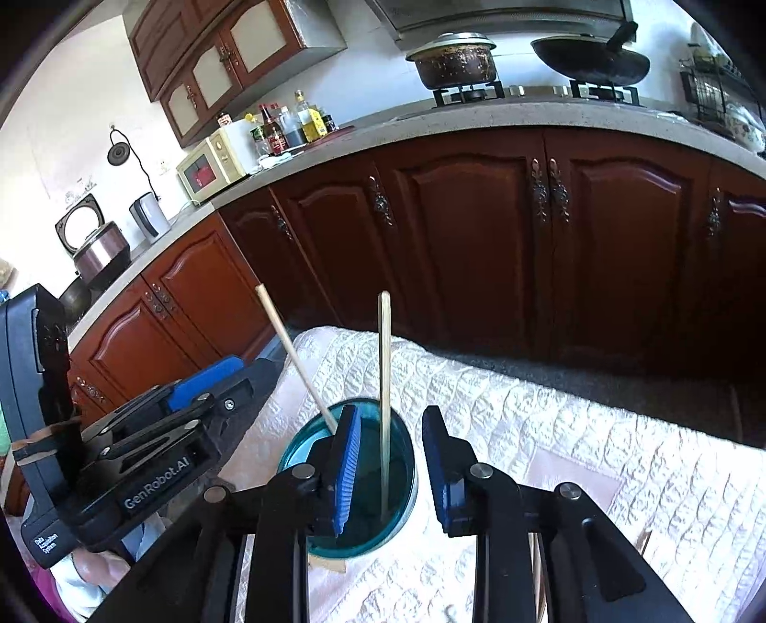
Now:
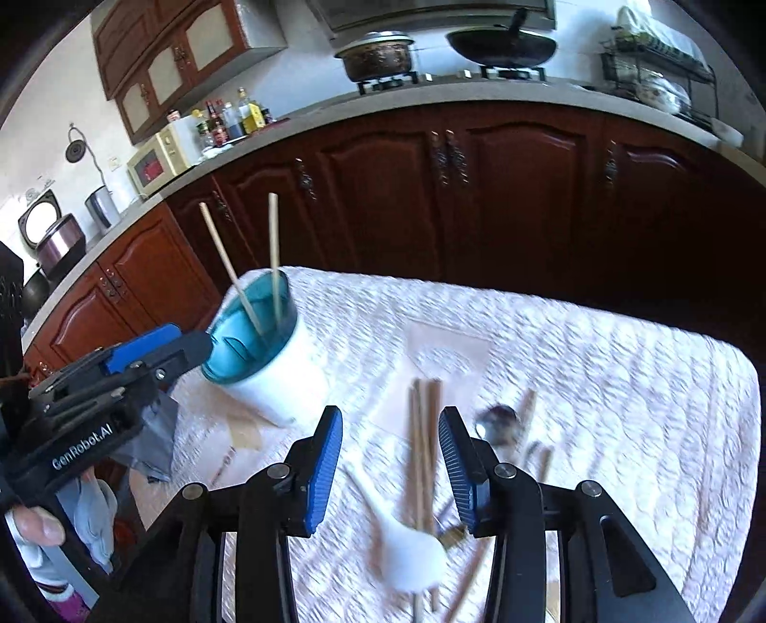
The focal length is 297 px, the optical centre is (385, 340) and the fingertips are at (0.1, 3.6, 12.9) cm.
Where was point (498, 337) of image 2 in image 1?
[631, 477]
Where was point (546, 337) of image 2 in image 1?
[675, 479]
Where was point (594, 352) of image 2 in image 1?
[710, 493]
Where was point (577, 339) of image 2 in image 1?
[700, 481]
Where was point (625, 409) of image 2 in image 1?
[715, 545]
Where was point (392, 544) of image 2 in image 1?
out of view
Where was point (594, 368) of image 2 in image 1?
[705, 509]
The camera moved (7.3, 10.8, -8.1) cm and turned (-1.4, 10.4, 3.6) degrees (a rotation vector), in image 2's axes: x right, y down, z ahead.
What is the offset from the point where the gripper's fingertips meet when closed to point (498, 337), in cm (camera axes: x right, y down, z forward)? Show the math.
Same point in image 1: (631, 477)
Lens distortion: too large to triangulate
Estimated depth ≈ 29.5 cm
Right of the camera ≈ 11.8 cm
Down from the camera ≈ -0.4 cm
Offset = (right, down, depth) − fingertips = (11.8, -0.4, 29.5) − (0.1, 3.6, 12.9) = (11.7, -4.0, 16.6) cm
Between the fingers? no
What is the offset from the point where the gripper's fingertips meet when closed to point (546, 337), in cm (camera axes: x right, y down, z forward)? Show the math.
Same point in image 1: (675, 479)
Lens distortion: too large to triangulate
Estimated depth ≈ 27.2 cm
Right of the camera ≈ 16.5 cm
Down from the camera ≈ -0.4 cm
Offset = (right, down, depth) − fingertips = (16.5, -0.4, 27.2) − (0.1, 3.6, 12.9) = (16.4, -4.0, 14.3) cm
Between the fingers? no
